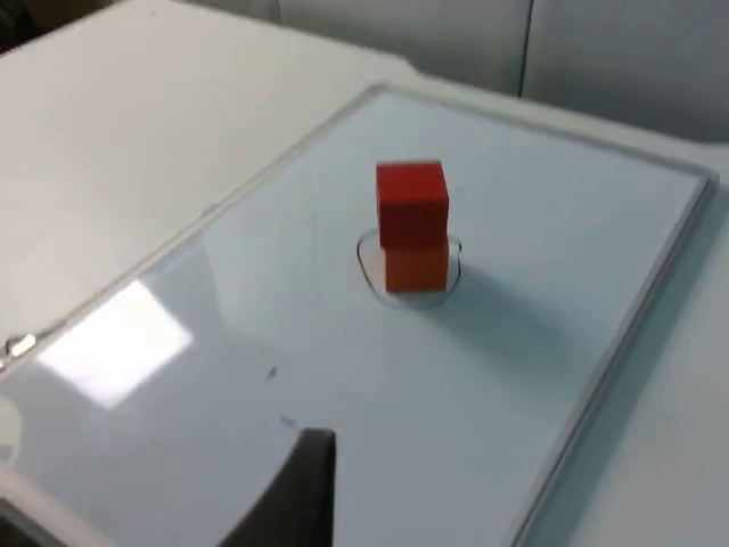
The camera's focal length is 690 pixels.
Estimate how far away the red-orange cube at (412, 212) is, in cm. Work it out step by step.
Physical size ≈ 6.3 cm
Endpoints: (410, 163), (415, 246)
Size in pixels = √((415 − 410)² + (246 − 163)²) = 83 px
Distance from the camera = focal length × physical size / size in pixels = 690 × 6.3 / 83 = 52.4 cm
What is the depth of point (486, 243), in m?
0.609
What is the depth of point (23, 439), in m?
0.482
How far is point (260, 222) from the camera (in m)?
0.646
